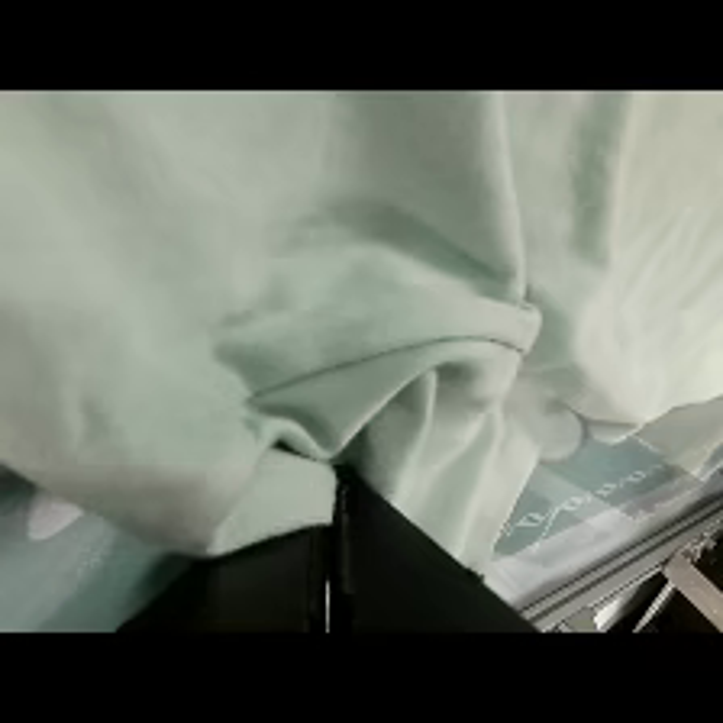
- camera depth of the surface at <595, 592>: 423mm
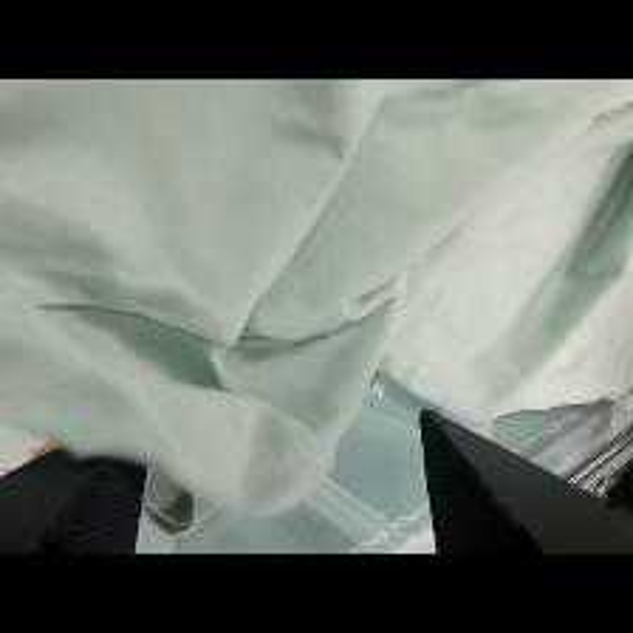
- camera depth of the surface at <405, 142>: 264mm
